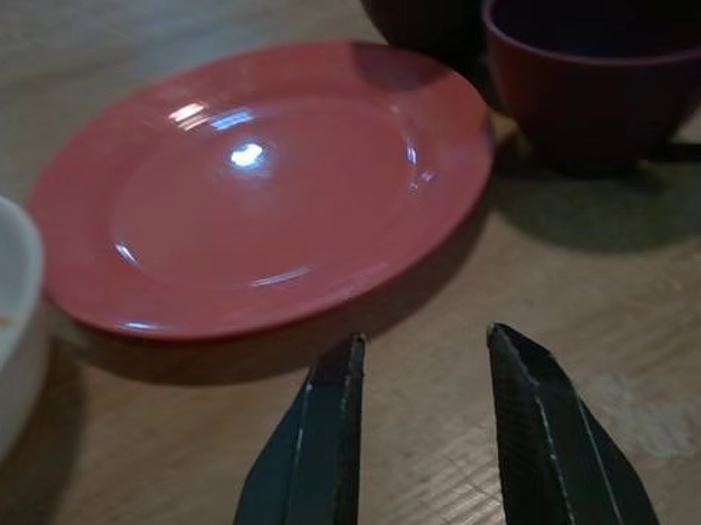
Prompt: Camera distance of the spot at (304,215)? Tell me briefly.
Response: About 10.3 inches from the camera.

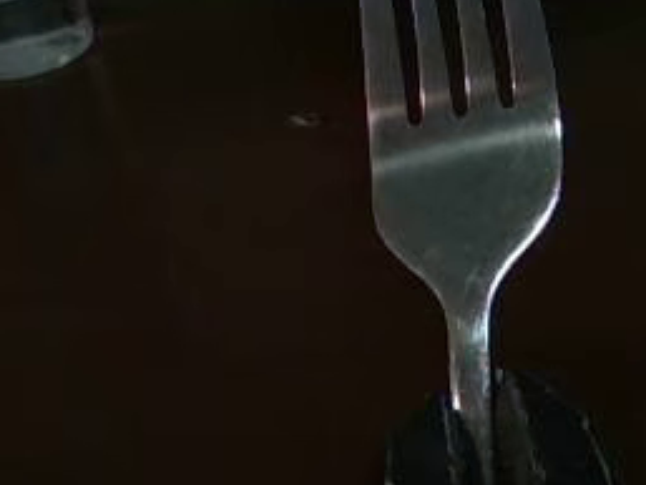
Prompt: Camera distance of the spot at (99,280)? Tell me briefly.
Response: About 14.7 inches from the camera.

